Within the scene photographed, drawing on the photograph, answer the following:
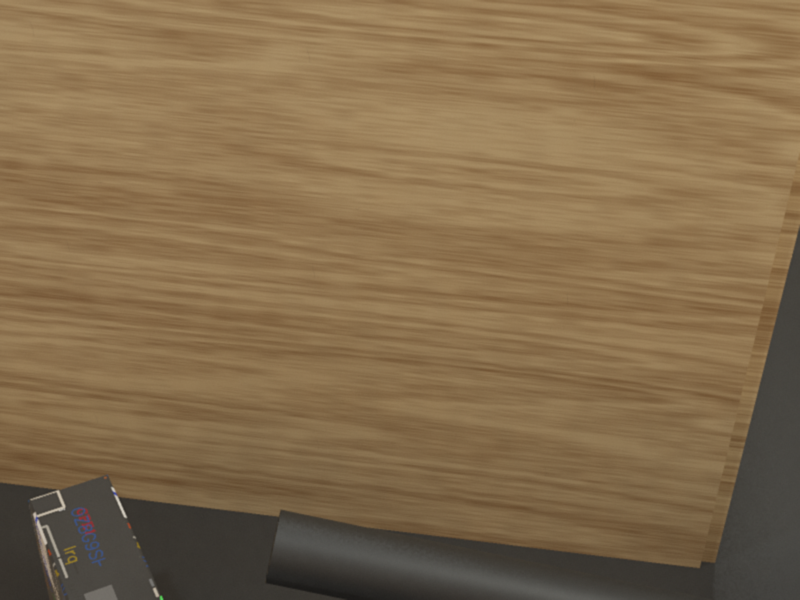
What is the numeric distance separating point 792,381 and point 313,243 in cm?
26.1

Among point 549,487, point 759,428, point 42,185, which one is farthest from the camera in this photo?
point 759,428

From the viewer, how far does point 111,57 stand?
462 millimetres

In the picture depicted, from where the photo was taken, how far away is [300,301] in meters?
0.518

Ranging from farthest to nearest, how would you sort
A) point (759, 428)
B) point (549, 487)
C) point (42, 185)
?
point (759, 428)
point (549, 487)
point (42, 185)

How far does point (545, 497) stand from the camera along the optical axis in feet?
1.859

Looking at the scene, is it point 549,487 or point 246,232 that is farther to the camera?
point 549,487

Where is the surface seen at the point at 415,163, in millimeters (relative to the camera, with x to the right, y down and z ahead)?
(5, -43, 473)

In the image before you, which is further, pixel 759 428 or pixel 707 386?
pixel 759 428

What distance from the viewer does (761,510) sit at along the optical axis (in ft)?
1.979

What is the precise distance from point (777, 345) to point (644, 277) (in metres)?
0.208

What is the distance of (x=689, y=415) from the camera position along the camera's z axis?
52.8 cm

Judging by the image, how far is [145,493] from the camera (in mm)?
598

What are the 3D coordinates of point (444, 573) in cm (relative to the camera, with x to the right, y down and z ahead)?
(1.3, 7.8, 43.2)

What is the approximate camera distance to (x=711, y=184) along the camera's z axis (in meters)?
0.462

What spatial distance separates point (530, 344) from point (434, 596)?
4.53 inches

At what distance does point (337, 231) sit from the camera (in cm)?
49.5

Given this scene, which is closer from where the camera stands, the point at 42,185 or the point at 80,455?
the point at 42,185

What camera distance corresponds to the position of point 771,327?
1.643 ft

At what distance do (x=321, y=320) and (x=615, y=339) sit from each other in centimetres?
10.1

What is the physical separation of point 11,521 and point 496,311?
0.219m

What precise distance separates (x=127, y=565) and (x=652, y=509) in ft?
0.645

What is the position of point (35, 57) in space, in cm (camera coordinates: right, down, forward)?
(-11.3, -7.5, 46.6)
